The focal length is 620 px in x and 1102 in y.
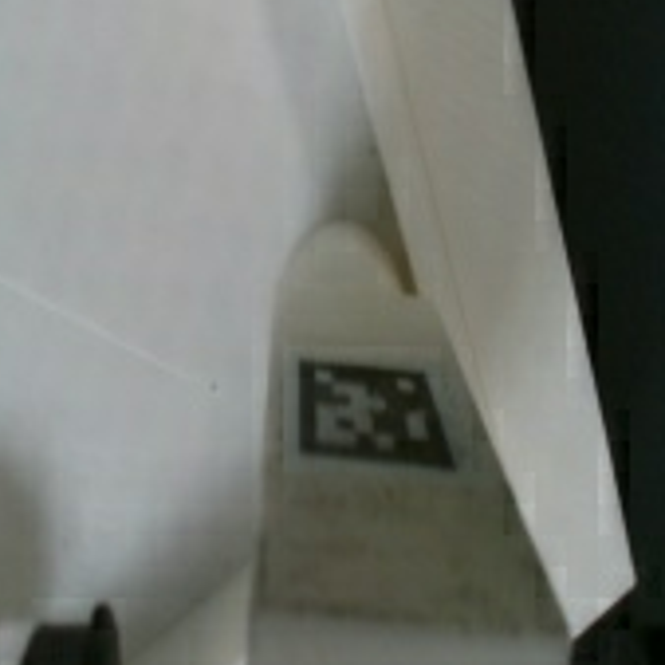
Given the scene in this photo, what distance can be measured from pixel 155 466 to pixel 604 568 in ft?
0.336

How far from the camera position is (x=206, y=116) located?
13.7cm

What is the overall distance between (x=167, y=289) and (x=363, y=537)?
3.49 inches

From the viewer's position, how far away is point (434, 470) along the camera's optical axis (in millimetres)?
78

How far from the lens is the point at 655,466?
15.9cm

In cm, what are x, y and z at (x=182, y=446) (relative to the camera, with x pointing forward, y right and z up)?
(15.0, -3.6, -1.6)

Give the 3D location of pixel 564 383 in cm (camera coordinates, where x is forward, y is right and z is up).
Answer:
(12.5, 4.6, -0.6)

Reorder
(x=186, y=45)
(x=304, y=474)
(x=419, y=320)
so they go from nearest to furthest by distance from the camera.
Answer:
1. (x=304, y=474)
2. (x=419, y=320)
3. (x=186, y=45)

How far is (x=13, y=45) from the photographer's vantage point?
0.133 meters

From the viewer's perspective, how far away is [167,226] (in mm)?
141

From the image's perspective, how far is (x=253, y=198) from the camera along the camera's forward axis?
0.462 feet

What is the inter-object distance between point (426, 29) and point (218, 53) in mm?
48

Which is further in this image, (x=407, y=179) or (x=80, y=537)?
(x=80, y=537)

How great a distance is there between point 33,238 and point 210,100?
44mm

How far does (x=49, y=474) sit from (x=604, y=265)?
0.136 m

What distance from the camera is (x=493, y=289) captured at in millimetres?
121

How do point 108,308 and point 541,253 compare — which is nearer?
point 541,253

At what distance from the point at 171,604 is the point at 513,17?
0.111m

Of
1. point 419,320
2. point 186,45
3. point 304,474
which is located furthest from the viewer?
point 186,45

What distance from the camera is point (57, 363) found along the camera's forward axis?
145 millimetres

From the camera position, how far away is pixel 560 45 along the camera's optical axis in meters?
0.141

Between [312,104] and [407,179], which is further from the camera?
[312,104]

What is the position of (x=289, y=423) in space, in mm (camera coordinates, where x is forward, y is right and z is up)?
(84, -6, -7)
